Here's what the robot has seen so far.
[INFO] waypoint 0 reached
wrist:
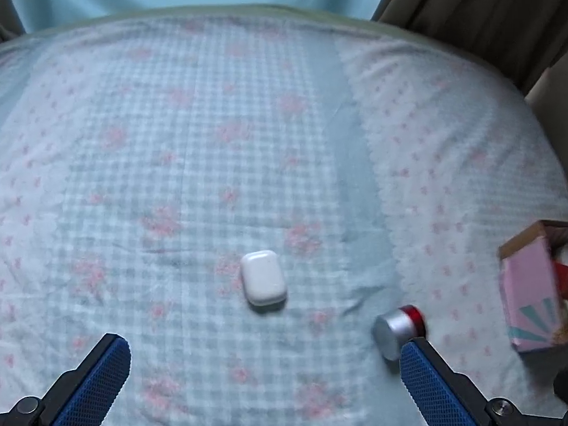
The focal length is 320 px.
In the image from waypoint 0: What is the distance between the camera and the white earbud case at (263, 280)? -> 13.2 inches
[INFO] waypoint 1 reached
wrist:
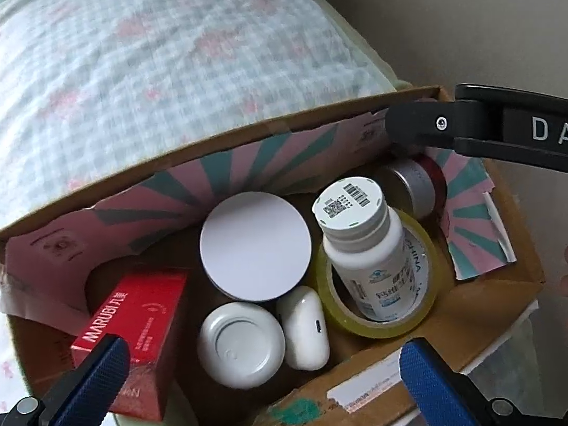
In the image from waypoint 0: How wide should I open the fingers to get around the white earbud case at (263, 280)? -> 1.7 inches
